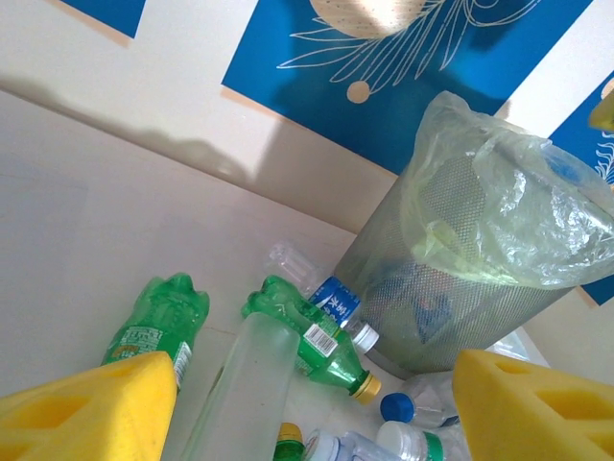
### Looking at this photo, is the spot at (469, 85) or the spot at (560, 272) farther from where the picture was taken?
The farther one is the spot at (469, 85).

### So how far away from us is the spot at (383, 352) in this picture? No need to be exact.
Looks like 458 mm.

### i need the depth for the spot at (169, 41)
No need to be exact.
About 503 mm from the camera.

